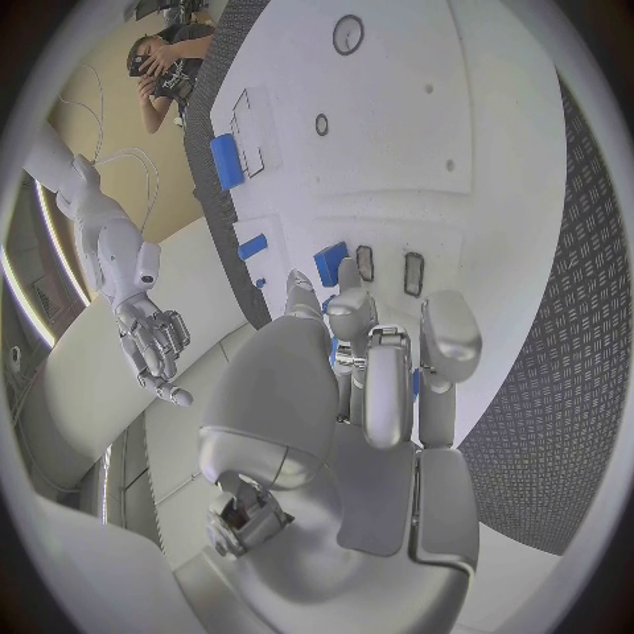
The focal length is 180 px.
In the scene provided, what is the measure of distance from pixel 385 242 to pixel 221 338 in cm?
194.0

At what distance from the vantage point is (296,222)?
171mm

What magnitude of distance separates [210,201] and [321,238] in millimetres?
396

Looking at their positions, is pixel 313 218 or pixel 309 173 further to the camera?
pixel 313 218

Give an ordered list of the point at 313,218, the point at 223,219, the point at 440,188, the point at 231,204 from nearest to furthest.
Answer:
the point at 440,188, the point at 313,218, the point at 231,204, the point at 223,219

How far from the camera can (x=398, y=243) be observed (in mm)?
102

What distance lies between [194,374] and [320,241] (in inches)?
70.92

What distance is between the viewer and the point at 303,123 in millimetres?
104

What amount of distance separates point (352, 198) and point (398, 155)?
0.139ft

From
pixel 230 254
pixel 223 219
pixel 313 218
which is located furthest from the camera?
pixel 230 254

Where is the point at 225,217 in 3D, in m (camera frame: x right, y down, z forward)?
(-0.206, -0.175, 0.339)

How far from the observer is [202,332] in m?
1.39

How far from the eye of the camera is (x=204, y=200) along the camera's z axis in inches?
16.03

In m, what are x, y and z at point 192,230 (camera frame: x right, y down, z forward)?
(-0.936, -0.511, 1.070)

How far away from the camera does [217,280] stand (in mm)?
1350

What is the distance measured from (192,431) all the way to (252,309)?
1.27 m

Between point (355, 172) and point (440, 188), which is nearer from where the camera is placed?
point (440, 188)

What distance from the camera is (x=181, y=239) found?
3.371ft

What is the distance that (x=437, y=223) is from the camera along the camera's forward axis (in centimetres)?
7.9

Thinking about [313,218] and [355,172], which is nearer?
[355,172]

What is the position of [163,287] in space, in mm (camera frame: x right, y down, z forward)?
(-1124, -174, 998)

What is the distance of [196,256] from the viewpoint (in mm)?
1144

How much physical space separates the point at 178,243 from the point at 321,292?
1365mm
